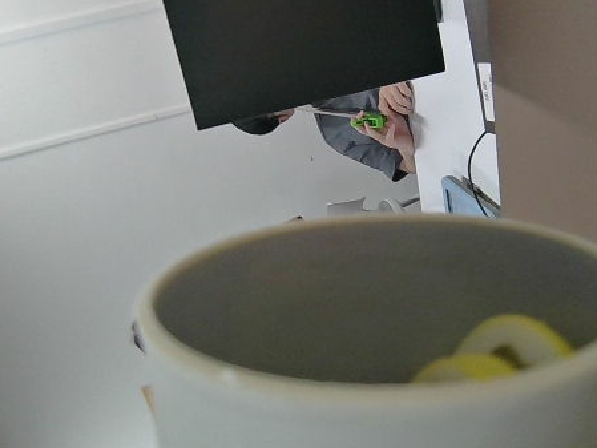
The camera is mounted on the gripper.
Prompt: For this photo, is the spot at (229,20) or the spot at (281,372) closer to the camera?
Response: Going with the spot at (281,372).

Prompt: For this photo, is the spot at (468,205) or the spot at (351,318) closer to the camera?
Response: Going with the spot at (351,318).

Prompt: For this photo, is the spot at (447,198) or the spot at (198,76) closer to the camera?
Response: Going with the spot at (198,76).

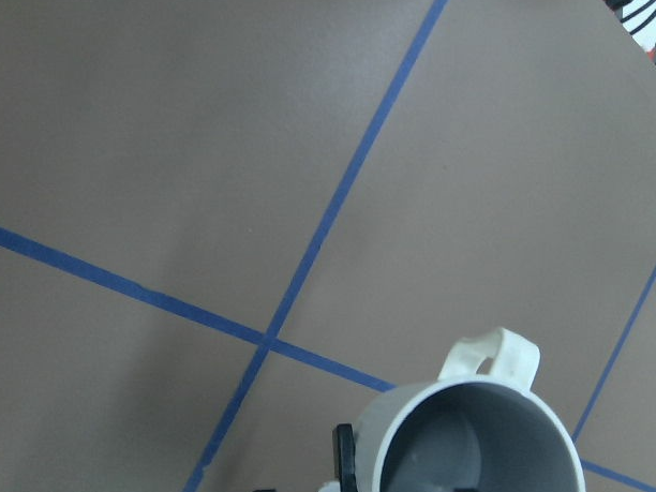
Prompt: For this photo, is the spot at (278,351) or the spot at (563,63) closer to the camera?
Response: Going with the spot at (278,351).

Prompt: For this photo, is the spot at (160,142) or the spot at (563,213) closer to the camera?
Response: Going with the spot at (160,142).

Prompt: For this photo, is the spot at (274,423) or the spot at (227,146) closer to the camera?
Response: Going with the spot at (227,146).

